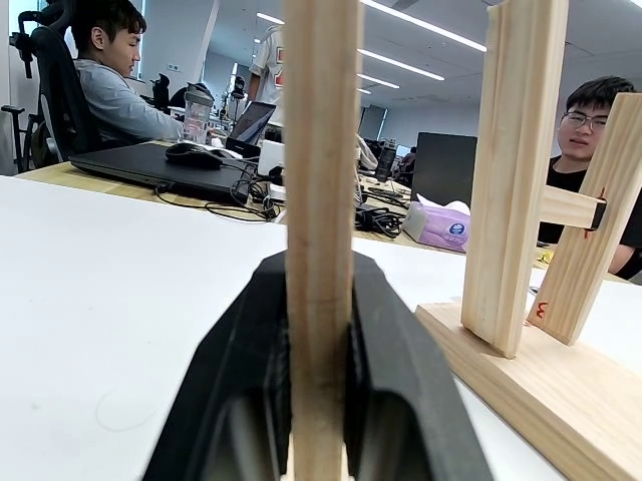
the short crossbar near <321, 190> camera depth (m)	0.06
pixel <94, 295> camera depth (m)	0.21
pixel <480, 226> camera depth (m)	0.21
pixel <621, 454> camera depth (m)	0.15
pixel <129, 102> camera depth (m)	0.95
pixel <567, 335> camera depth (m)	0.26
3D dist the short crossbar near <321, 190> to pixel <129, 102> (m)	1.17
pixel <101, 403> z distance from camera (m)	0.14
